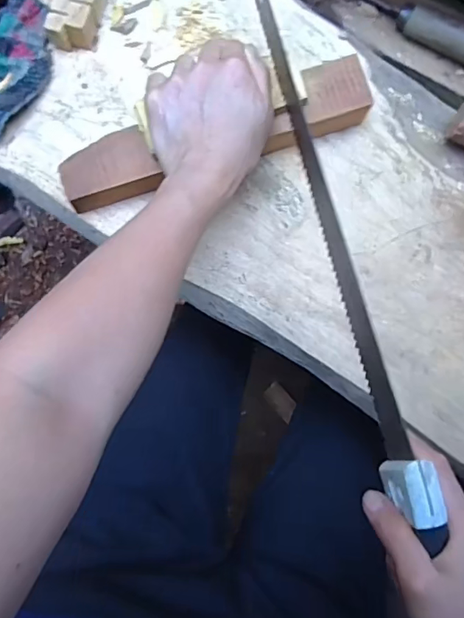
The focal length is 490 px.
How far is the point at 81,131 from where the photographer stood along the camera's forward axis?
44.4cm

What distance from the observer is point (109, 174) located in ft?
1.313

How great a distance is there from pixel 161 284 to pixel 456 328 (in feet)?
0.896

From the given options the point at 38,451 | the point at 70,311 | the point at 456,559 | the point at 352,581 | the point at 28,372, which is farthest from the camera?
the point at 352,581

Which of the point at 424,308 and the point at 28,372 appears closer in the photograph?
the point at 28,372

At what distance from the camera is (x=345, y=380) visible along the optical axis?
0.427 m

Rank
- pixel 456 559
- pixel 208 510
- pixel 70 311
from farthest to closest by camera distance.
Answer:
pixel 208 510, pixel 456 559, pixel 70 311

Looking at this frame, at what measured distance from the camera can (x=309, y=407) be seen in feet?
1.696

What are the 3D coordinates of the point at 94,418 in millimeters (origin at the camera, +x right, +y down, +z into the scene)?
(-65, 51, 221)

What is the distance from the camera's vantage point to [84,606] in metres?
0.327

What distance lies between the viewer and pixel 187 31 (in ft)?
1.500

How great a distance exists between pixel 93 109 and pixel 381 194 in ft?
0.889

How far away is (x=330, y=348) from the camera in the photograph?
421mm

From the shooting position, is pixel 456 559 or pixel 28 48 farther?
pixel 28 48

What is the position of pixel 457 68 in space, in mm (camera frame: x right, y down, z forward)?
(207, -221, 477)

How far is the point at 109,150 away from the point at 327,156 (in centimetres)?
18.9

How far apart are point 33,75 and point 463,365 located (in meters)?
0.453

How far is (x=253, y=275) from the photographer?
0.429m

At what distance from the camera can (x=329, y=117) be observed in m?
0.417

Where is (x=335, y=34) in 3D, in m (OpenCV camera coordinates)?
(0.092, -0.247, 0.461)

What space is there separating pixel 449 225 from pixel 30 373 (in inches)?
14.62

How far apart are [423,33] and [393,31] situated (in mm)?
27
